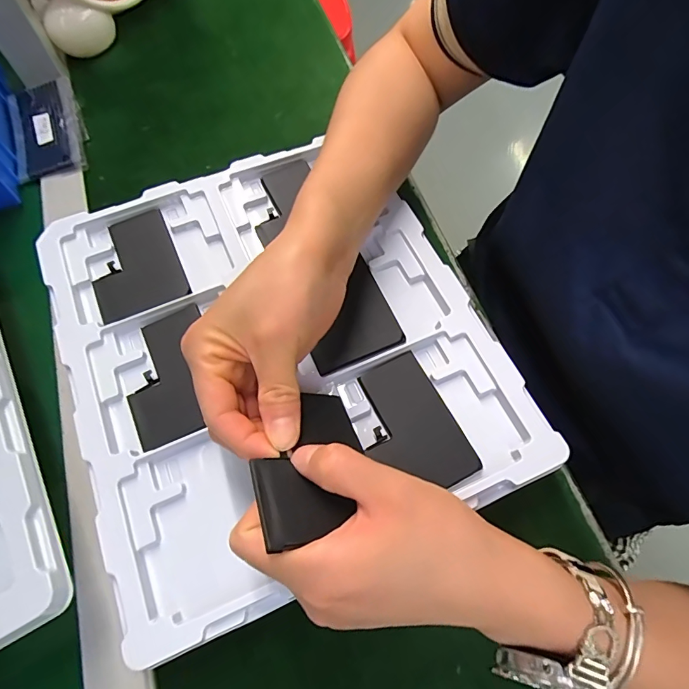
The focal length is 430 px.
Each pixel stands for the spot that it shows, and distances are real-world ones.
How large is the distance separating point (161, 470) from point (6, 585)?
9.2cm

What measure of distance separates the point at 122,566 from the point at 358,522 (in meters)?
0.157

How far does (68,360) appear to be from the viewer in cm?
29.4

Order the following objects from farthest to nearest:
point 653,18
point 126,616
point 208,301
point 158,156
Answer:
point 158,156, point 208,301, point 126,616, point 653,18

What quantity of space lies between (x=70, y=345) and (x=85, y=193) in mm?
199

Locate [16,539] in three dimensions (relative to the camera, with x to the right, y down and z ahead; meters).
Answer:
(-0.173, 0.103, 0.222)

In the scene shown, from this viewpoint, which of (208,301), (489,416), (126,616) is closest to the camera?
(126,616)

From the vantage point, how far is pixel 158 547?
9.99 inches

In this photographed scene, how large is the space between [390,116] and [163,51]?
12.95 inches

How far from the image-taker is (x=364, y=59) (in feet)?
1.132

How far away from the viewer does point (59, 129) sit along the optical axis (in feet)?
1.392

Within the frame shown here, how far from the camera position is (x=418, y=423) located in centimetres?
28.6

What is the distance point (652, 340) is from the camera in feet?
0.704

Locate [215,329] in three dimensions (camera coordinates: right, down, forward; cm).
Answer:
(-6.7, -0.7, 22.3)

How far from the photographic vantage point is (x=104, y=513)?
25.6 centimetres

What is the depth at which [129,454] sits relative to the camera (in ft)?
0.886

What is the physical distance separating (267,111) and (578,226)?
0.346 m

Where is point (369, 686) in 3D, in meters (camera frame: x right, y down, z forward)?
(0.015, 0.206, 0.256)

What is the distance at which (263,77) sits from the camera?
47.0cm

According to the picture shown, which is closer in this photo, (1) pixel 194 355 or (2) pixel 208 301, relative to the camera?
(1) pixel 194 355

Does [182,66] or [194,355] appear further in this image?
[182,66]
